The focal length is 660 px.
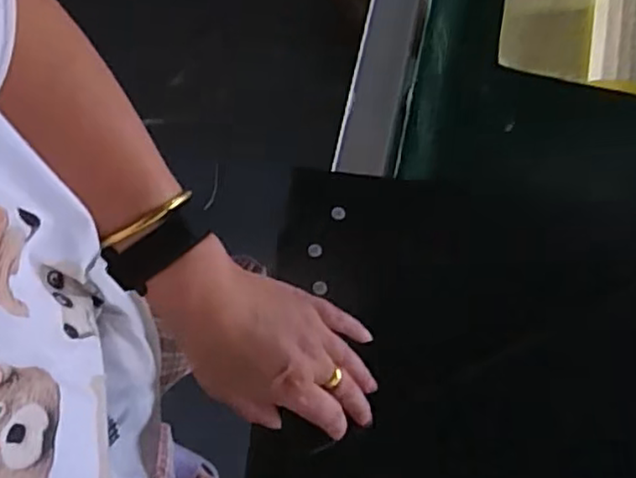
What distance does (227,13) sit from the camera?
164.2 centimetres

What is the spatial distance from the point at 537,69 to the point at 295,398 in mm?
417

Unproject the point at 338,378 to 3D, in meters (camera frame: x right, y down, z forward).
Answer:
(0.013, 0.090, 0.423)

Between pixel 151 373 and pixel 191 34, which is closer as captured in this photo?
pixel 151 373

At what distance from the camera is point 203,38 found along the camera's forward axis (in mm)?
1669

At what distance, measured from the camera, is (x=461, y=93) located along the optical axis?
62.7 centimetres

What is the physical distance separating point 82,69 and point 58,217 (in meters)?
0.083

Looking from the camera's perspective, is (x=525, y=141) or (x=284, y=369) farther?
(x=525, y=141)

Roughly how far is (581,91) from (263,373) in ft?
1.421

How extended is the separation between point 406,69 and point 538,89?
125 millimetres

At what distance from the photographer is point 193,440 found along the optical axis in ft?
4.436

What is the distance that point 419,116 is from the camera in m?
0.615

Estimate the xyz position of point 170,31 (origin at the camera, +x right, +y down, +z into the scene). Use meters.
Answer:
(-0.365, -0.513, 1.616)

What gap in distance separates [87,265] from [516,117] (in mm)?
431

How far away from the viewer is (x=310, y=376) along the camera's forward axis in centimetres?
40.3

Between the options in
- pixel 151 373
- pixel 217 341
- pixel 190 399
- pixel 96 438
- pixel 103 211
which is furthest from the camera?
pixel 190 399

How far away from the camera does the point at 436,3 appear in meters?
0.659

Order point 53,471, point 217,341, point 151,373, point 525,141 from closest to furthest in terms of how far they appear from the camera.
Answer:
1. point 53,471
2. point 217,341
3. point 151,373
4. point 525,141

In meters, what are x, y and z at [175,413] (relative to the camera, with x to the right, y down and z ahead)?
(-0.297, 0.364, 1.350)

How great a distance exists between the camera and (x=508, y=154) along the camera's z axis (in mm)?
596

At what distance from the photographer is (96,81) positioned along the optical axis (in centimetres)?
34.5

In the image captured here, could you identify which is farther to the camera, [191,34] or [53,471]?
[191,34]

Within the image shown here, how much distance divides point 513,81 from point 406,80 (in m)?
0.101
